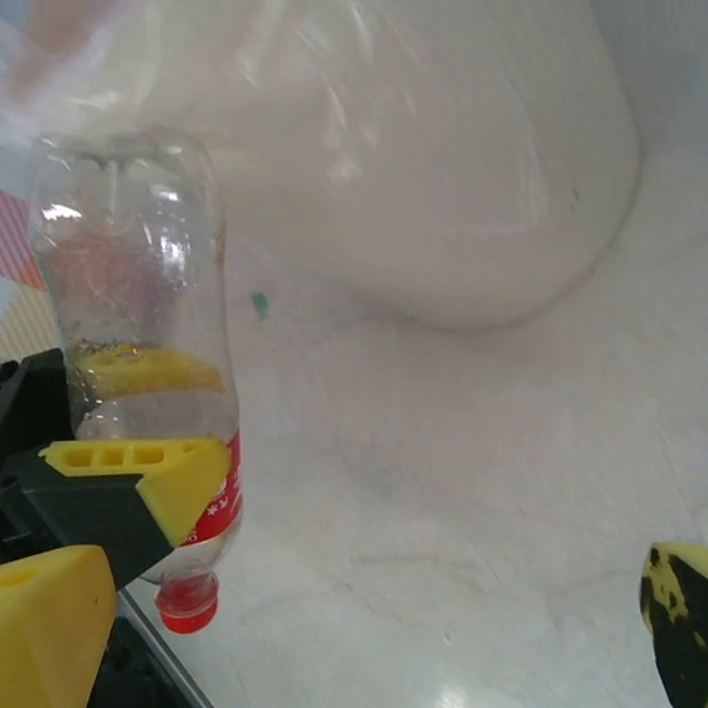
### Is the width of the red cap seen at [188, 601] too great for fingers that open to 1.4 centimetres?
yes

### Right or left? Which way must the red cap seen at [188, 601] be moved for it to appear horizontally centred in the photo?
right

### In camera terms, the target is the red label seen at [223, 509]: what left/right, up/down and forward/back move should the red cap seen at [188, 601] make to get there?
right: 2.7 centimetres, up: 5.5 centimetres, back: 3.6 centimetres

